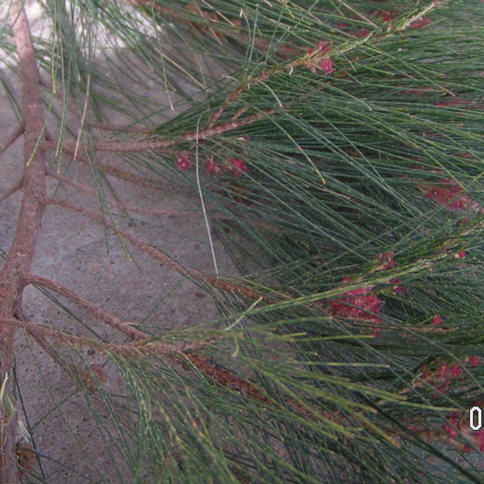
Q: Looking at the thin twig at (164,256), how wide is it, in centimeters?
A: 0.3cm.
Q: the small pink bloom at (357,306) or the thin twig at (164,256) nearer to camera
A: The small pink bloom.
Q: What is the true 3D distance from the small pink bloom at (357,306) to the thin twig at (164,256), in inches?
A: 3.2in.
